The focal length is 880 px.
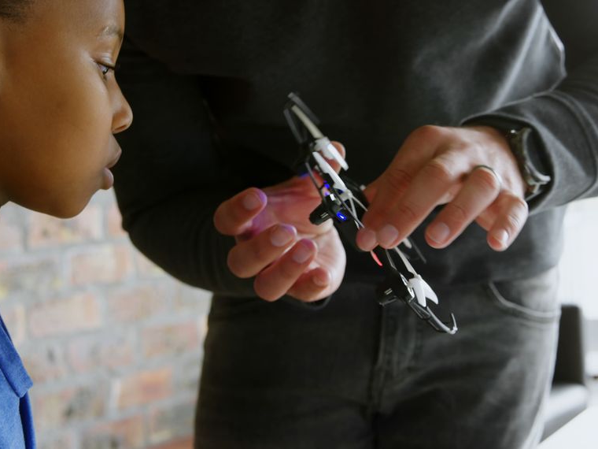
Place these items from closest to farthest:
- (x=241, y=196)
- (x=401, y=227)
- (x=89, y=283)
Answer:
(x=401, y=227) < (x=241, y=196) < (x=89, y=283)

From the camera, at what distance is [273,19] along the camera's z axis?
3.02 feet

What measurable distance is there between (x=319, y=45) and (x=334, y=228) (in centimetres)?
20

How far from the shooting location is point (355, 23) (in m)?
0.95

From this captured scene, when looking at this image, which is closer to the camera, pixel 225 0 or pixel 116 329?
pixel 225 0

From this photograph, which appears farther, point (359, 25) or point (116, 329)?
point (116, 329)

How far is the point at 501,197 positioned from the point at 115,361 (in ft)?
5.26

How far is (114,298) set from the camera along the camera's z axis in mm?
2124

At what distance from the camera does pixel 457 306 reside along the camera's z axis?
39.0 inches

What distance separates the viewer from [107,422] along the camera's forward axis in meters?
2.15

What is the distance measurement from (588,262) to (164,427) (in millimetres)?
1270

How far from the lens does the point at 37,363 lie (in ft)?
6.48

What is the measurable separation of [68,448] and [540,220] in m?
1.45

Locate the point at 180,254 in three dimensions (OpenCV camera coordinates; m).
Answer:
(-0.14, 0.03, 1.01)

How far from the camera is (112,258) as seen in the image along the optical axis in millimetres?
2111

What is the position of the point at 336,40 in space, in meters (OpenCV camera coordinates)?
(0.04, -0.20, 0.95)

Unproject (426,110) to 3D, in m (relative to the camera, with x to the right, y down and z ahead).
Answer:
(0.14, -0.12, 0.96)

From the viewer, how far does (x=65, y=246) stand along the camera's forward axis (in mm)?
2009

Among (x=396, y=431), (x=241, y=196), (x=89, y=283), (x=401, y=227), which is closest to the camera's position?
(x=401, y=227)

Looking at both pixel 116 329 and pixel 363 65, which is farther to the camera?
pixel 116 329

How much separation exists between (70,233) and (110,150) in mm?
1283

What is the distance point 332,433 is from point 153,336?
1.30 metres

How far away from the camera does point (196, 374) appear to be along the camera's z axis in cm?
234
